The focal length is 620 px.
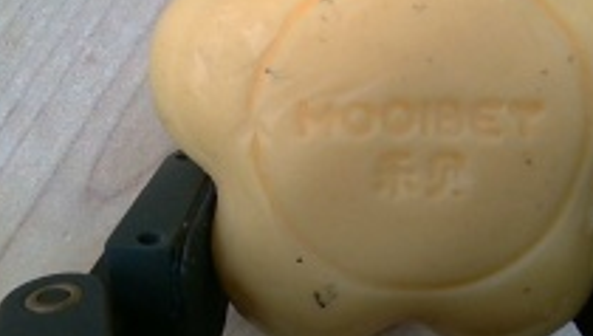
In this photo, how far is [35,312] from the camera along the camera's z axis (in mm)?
67

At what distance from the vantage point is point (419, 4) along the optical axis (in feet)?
0.185

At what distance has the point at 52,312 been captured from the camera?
0.218ft

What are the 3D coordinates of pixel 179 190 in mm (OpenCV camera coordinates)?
(-15, 3, 80)

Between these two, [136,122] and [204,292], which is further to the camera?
[136,122]

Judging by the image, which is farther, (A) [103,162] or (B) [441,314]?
(A) [103,162]

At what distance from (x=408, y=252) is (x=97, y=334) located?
3.3 cm

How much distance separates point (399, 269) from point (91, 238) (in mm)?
66

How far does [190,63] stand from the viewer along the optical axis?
0.061 m

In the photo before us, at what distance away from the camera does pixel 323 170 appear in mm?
61

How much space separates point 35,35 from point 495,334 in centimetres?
8.4

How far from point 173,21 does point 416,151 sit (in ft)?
0.091

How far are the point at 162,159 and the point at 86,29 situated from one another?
24mm

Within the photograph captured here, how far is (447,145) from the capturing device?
0.196 feet

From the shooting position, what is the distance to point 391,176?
61 millimetres

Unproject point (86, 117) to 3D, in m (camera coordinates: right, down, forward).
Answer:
(-0.035, -0.009, 0.105)

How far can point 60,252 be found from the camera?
0.111 meters

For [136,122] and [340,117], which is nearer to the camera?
[340,117]

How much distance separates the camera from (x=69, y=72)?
0.104 metres

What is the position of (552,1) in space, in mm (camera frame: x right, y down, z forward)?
(25, -16, 58)
